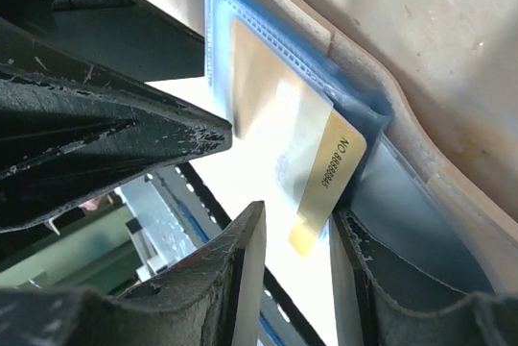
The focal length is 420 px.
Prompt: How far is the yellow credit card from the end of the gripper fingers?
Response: It's 32 millimetres.

